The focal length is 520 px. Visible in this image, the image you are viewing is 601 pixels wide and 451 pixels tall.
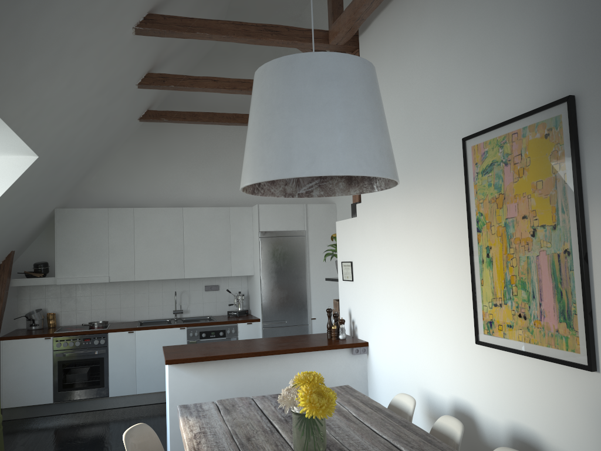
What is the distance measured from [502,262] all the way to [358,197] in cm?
209

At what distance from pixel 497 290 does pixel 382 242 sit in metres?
1.45

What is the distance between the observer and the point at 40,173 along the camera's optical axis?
4.74 metres

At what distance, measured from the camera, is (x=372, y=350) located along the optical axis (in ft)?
14.3

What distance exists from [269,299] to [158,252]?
1.50m

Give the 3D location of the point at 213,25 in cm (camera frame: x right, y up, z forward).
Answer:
(-71, 163, 424)

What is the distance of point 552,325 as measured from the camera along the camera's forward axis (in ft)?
7.83

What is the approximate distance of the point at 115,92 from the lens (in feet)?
16.1

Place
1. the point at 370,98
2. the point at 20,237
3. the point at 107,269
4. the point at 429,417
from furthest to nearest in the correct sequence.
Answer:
the point at 107,269 > the point at 20,237 > the point at 429,417 > the point at 370,98

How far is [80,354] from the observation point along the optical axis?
5889 mm

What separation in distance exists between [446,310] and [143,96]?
434 centimetres

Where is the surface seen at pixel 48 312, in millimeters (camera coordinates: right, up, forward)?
(-3169, -1096, 6543)

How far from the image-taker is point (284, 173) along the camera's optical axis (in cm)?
198

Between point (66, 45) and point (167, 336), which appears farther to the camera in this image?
point (167, 336)

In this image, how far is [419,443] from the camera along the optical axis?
7.79ft

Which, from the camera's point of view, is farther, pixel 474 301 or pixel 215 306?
pixel 215 306

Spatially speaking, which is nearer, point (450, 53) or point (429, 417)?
point (450, 53)

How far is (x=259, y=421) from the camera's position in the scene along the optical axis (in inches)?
110

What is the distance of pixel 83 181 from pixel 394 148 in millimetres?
4284

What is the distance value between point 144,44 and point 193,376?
2891 millimetres

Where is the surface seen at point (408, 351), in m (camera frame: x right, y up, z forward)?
(0.78, -0.91, 3.77)

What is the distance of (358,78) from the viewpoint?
2.09 m

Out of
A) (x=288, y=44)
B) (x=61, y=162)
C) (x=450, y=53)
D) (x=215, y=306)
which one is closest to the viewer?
(x=450, y=53)
